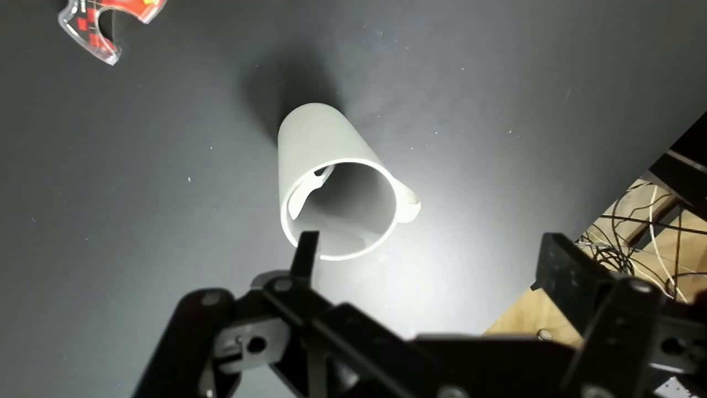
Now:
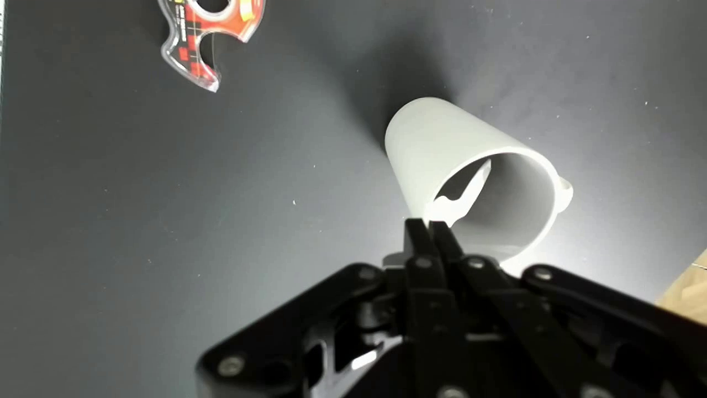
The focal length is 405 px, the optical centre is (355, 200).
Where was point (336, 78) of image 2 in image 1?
[236, 71]
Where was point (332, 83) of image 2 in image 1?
[232, 75]
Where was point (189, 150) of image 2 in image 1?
[82, 118]
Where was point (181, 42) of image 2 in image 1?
[80, 12]
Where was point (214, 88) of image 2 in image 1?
[112, 61]
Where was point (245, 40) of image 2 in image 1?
[146, 21]
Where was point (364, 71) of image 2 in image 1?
[264, 68]
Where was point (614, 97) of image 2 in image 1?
[482, 123]
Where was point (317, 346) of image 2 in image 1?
on the gripper
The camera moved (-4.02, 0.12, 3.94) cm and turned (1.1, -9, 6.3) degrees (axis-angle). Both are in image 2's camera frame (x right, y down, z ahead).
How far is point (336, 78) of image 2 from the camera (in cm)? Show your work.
Same point in image 1: (236, 71)
Lens distortion: small
With the camera's turn undone = (236, 71) rotated by (-1.1, 9, -6.3) degrees = (291, 94)
Disparity in x = 291 - 336 = -45 px
Pixels from centre = 291 - 355 = -64 px
Depth = (focal length × move right - pixels from centre × move ahead) / disparity = (405 × (-4.02) - (-64) × 3.94) / (-45) = (-1628.1 - (-252.16)) / (-45) = -1375.94 / (-45) = 30.6 cm
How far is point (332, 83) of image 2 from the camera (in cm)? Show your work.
Same point in image 1: (232, 75)
Lens distortion: small
With the camera's turn undone = (232, 75) rotated by (-1.1, 9, -6.3) degrees = (287, 98)
Disparity in x = 287 - 332 = -45 px
Pixels from centre = 287 - 355 = -68 px
Depth = (focal length × move right - pixels from centre × move ahead) / disparity = (405 × (-4.02) - (-68) × 3.94) / (-45) = (-1628.1 - (-267.92)) / (-45) = -1360.18 / (-45) = 30.2 cm
